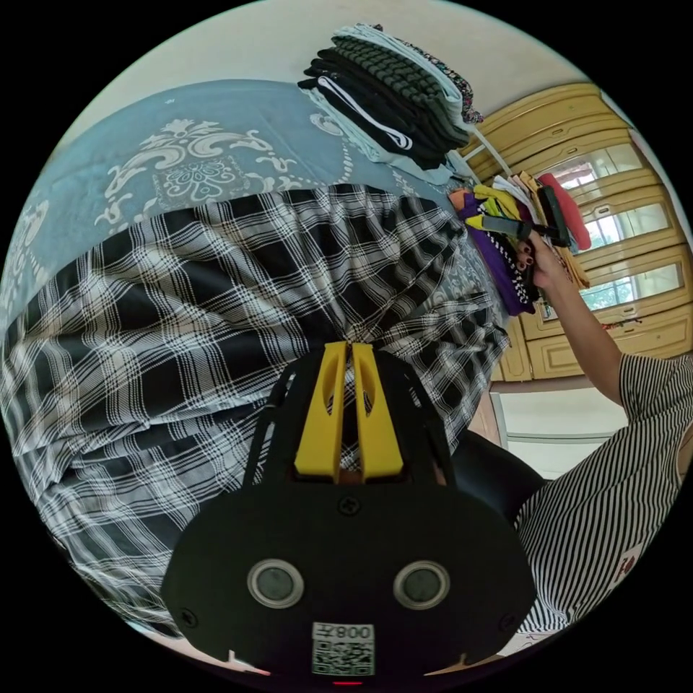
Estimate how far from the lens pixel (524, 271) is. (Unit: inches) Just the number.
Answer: 21.9
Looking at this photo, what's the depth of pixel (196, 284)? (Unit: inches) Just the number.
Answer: 7.5
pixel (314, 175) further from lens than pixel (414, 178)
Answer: no
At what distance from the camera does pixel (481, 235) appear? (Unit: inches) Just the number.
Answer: 22.6
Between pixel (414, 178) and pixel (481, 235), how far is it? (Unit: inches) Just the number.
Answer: 12.3
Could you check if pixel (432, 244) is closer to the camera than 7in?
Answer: no
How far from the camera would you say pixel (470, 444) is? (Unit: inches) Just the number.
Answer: 16.2
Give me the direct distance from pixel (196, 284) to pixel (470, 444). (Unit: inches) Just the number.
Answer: 23.7
